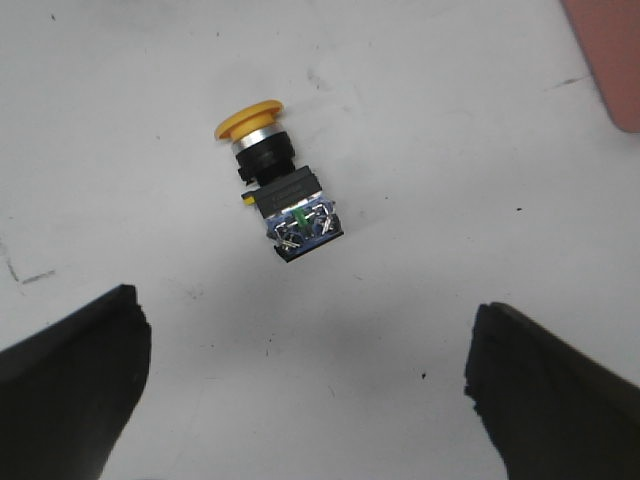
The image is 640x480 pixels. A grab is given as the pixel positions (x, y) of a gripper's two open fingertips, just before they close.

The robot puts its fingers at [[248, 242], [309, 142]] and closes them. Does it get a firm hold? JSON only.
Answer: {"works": true}

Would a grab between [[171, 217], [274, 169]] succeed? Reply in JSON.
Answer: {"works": false, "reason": "finger_hits_object"}

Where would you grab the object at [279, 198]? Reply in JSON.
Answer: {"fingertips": [[226, 212], [326, 163]]}

